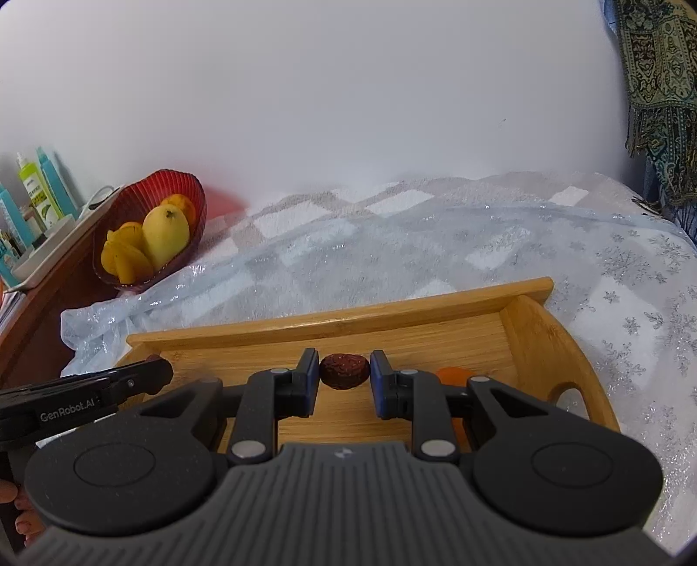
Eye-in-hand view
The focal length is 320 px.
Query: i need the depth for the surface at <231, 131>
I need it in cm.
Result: about 47.9 cm
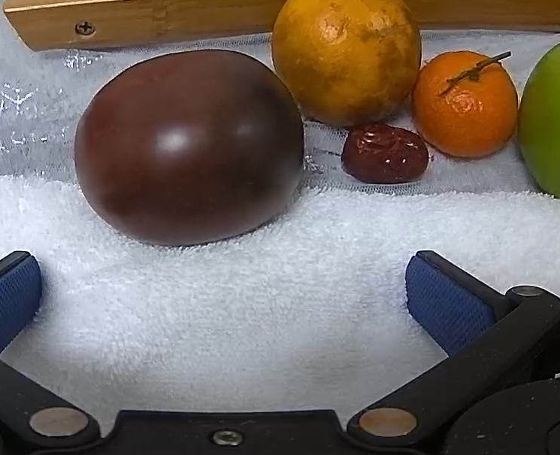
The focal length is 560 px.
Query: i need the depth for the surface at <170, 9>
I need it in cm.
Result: about 20.0 cm
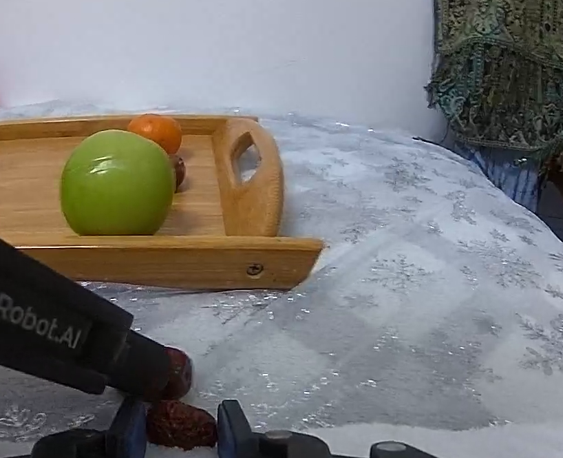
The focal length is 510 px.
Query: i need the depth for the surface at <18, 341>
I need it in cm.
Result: about 7.9 cm
